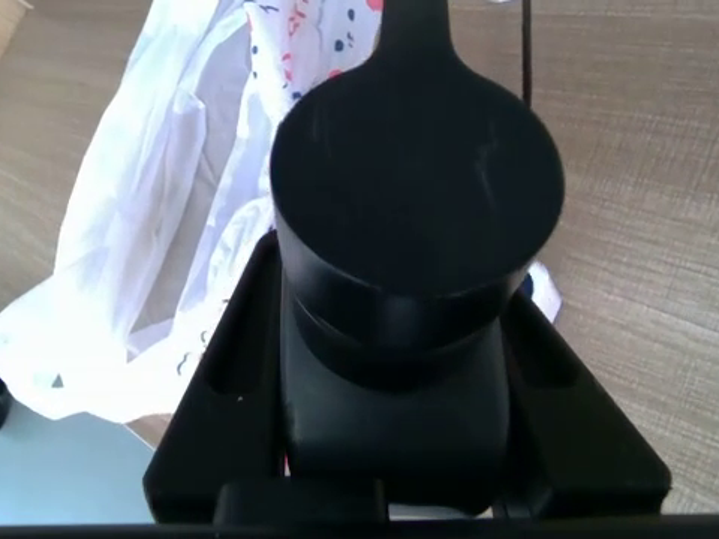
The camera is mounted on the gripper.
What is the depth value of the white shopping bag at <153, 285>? 0.379 m
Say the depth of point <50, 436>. 1.331 m
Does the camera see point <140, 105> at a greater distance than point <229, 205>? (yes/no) yes
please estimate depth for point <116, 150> 0.374 m
